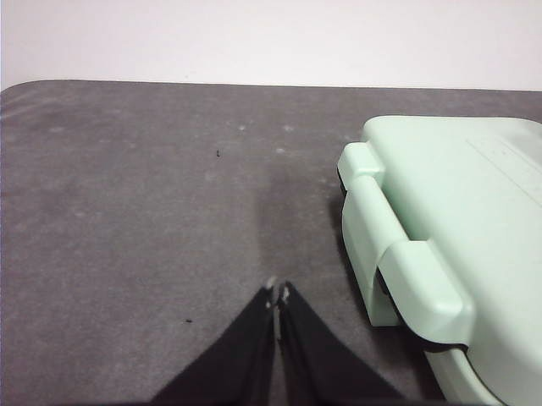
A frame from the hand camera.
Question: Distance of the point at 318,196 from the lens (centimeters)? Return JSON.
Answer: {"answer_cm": 38.8}

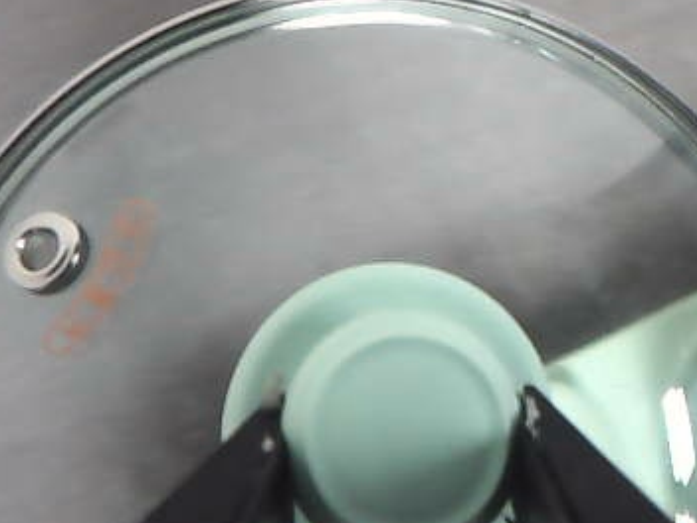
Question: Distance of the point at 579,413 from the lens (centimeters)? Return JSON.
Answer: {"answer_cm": 16.6}

